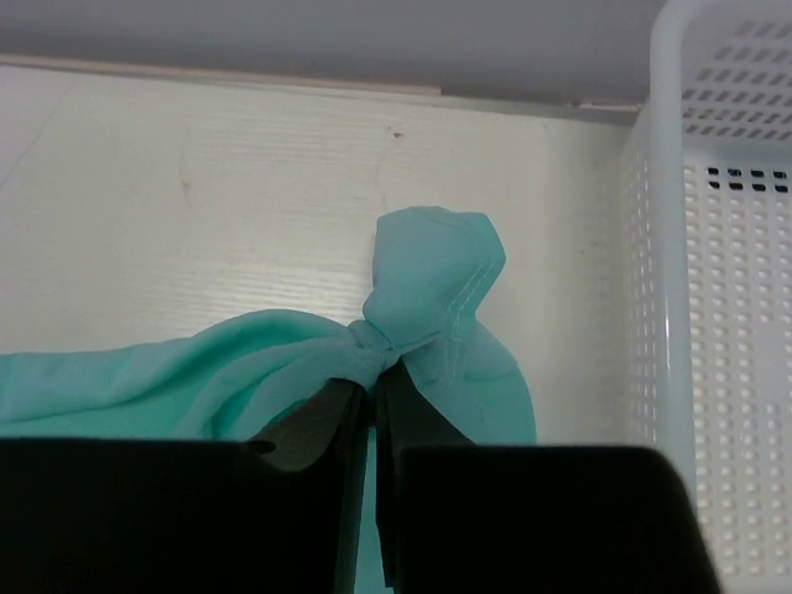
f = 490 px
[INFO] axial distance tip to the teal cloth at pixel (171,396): 1.3 inches.
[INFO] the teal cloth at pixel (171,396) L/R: Left.
